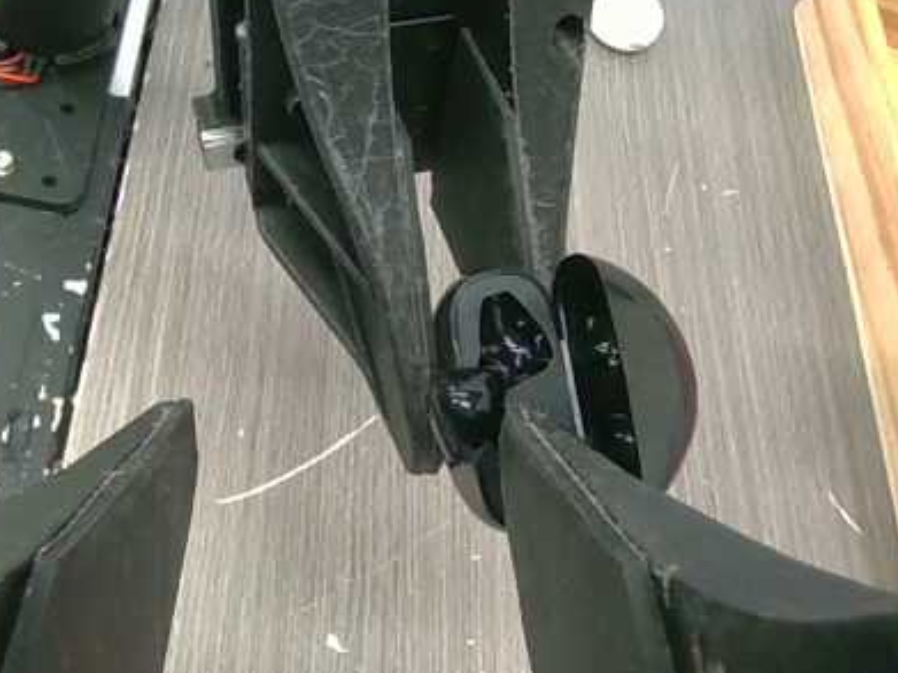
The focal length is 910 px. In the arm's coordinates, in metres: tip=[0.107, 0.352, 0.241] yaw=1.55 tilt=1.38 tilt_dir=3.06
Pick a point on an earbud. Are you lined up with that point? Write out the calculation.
Earbud: at (469, 403)
Going straight down, the gripper lands at: (175, 632)
Gap right in the image ≈ 0.024 m
Gap up in the image ≈ 0.007 m
Image right, in the arm's axes = (cos(yaw), sin(yaw)) = (cos(1.55), sin(1.55)) = (0.021, 1.000)
Image up, in the arm's axes = (-sin(yaw), cos(yaw)) = (-1.000, 0.021)
Move = gap right · image right + gap up · image up = 0.024 · (0.021, 1.000) + 0.007 · (-1.000, 0.021) = (-0.006, 0.024) m
New position = tip + move = (0.107, 0.352) + (-0.006, 0.024) = (0.101, 0.376) m
Length of the move = √((-0.006)² + 0.024²) = 0.025 m
Lined up (within 0.02 m)? 0.025 ≥ 0.02, so no
